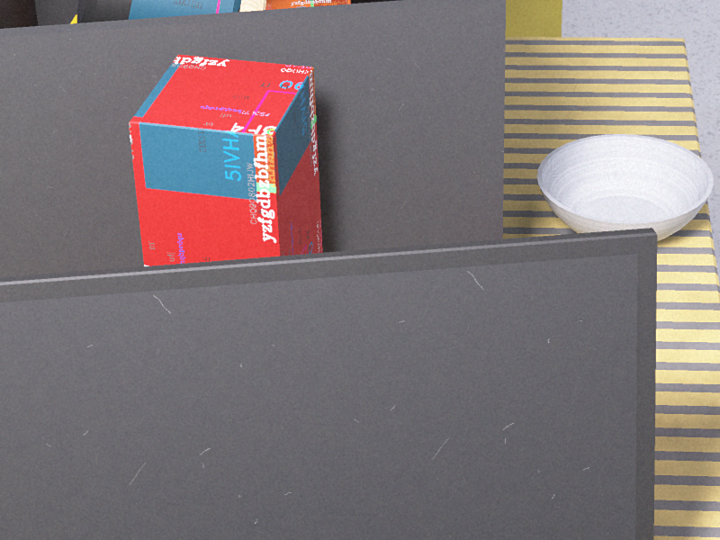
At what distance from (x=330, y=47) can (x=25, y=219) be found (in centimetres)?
20.1

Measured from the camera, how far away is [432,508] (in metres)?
0.903

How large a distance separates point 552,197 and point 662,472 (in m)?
0.238

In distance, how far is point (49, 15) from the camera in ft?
4.753

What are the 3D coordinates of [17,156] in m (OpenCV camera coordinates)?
(-0.190, -0.063, 1.069)

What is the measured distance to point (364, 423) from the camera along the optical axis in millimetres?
883

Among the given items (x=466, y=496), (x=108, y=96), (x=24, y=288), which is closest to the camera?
(x=24, y=288)

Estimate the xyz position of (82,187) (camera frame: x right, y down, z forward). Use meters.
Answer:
(-0.156, -0.046, 1.085)

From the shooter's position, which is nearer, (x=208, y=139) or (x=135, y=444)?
(x=135, y=444)

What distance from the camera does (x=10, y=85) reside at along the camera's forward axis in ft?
3.430

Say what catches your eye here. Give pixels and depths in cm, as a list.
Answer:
- bowl [625, 184]: 129.1 cm

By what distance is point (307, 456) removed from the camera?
887 millimetres

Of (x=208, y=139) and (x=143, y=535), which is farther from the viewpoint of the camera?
(x=208, y=139)

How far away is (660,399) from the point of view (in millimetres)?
1109

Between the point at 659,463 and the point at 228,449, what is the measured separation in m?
0.289

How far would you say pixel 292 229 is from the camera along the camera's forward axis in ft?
3.292

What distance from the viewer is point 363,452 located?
2.914 ft

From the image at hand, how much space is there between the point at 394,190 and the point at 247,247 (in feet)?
0.480
